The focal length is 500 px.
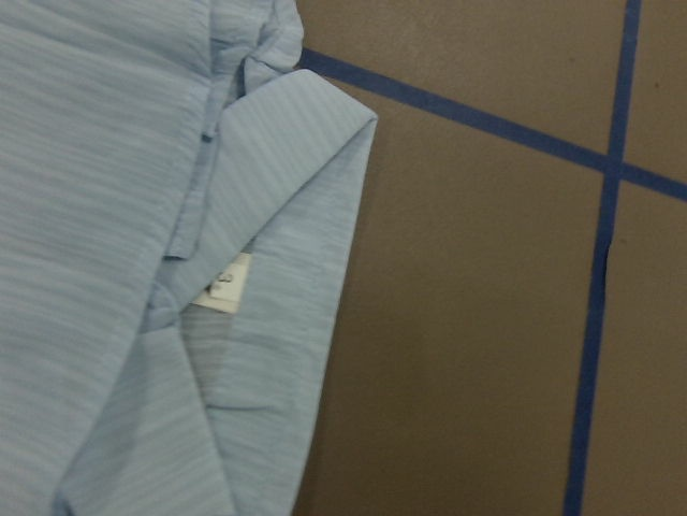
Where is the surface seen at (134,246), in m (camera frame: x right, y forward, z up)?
(-0.082, 0.195, 0.004)

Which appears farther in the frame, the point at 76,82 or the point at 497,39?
the point at 497,39

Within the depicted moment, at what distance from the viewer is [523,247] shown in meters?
0.24

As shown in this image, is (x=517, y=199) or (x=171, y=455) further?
(x=517, y=199)

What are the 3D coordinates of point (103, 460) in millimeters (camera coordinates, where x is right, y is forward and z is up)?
(-87, 178, -74)

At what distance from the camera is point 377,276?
219 millimetres

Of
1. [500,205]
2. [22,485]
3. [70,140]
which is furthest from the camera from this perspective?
[500,205]

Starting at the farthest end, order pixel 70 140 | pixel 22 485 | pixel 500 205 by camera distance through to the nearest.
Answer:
1. pixel 500 205
2. pixel 70 140
3. pixel 22 485

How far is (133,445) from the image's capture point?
0.18 m

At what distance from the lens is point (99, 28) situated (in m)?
0.20

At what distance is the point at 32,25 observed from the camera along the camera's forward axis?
0.632 ft

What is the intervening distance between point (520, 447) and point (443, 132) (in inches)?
5.90

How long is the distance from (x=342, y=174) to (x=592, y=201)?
0.437ft

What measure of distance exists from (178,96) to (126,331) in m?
0.10

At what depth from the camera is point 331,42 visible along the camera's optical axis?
0.23 m

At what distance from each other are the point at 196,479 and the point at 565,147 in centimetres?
22.9

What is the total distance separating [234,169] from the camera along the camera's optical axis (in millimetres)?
208

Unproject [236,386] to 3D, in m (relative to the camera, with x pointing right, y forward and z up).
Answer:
(-0.043, 0.195, -0.051)

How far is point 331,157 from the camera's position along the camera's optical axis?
0.21m

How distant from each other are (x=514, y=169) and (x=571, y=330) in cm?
8.3

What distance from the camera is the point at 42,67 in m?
0.19

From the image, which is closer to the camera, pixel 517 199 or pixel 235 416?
pixel 235 416

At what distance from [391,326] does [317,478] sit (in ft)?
0.23
